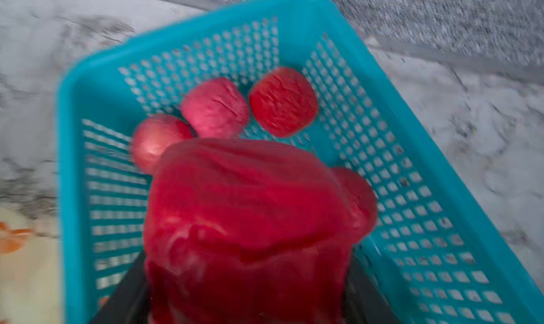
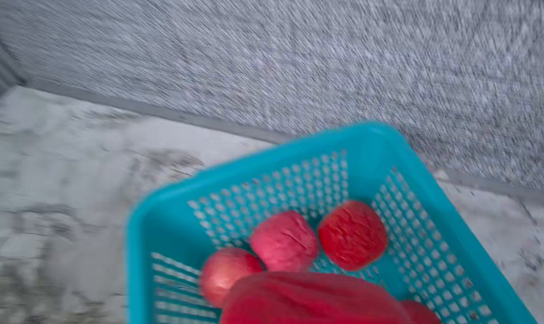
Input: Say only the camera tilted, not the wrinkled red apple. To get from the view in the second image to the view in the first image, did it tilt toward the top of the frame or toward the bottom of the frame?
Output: Toward the bottom of the frame.
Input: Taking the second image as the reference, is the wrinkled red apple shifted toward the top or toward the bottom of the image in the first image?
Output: Toward the top.
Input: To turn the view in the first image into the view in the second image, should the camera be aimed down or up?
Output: Up.
